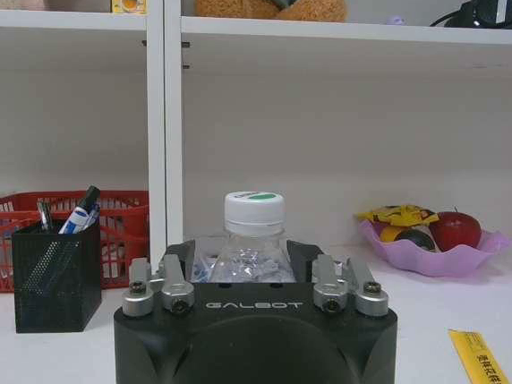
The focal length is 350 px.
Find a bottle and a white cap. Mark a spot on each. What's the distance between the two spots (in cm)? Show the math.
Bottle: pixel (251, 256), depth ≈ 17.7 cm
White cap: pixel (253, 213), depth ≈ 17.3 cm
Offset in the image plane ≈ 2.2 cm
Depth offset = 17.7 - 17.3 = 0.4 cm
Total distance = √(offset in the image plane² + depth offset²) = √(2.2² + 0.4²) = 2.2 cm
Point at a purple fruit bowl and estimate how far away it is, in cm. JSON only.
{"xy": [403, 253], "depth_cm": 53.3}
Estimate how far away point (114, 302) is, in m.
0.450
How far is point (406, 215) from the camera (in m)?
0.600
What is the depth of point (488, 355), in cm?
32.7
